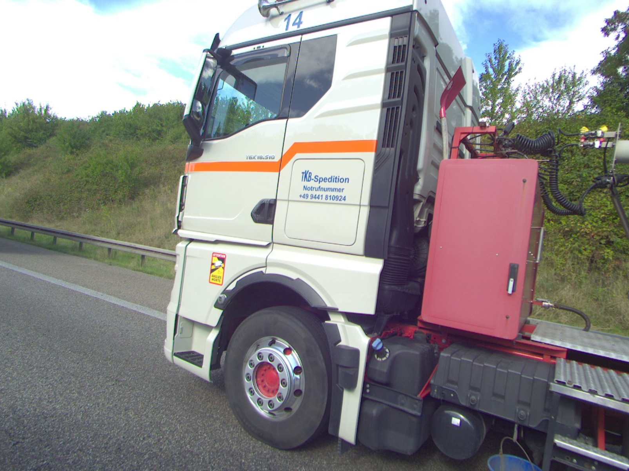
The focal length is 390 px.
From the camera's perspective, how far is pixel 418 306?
2809mm

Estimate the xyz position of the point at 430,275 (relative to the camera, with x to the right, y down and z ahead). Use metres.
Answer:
(0.92, 0.31, 3.04)

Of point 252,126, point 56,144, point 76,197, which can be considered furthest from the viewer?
point 56,144

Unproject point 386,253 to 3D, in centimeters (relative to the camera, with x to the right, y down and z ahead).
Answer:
(47, 11, 250)

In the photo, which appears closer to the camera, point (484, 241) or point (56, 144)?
point (484, 241)

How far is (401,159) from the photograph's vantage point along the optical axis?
243 centimetres

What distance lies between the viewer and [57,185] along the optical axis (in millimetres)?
26552

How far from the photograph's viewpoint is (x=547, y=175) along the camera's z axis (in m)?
2.25

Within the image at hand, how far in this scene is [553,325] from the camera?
3204 millimetres

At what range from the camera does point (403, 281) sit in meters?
2.53

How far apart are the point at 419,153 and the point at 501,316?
111cm

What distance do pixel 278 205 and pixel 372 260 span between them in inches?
33.9

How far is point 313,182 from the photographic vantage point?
2767 mm

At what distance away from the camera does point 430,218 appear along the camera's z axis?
9.61ft

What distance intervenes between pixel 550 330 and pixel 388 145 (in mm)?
1926

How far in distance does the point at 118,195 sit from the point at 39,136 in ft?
114

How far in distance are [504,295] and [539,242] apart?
14.4 inches

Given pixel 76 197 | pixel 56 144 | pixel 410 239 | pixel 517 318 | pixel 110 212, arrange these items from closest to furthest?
pixel 517 318 → pixel 410 239 → pixel 110 212 → pixel 76 197 → pixel 56 144

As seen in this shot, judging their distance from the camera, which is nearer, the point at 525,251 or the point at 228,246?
the point at 525,251

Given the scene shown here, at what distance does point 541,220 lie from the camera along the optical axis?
7.37 ft

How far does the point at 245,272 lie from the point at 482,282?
1.72m

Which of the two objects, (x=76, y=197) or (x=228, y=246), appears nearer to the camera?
(x=228, y=246)

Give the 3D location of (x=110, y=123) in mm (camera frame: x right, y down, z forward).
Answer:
(-23744, -12563, 46583)
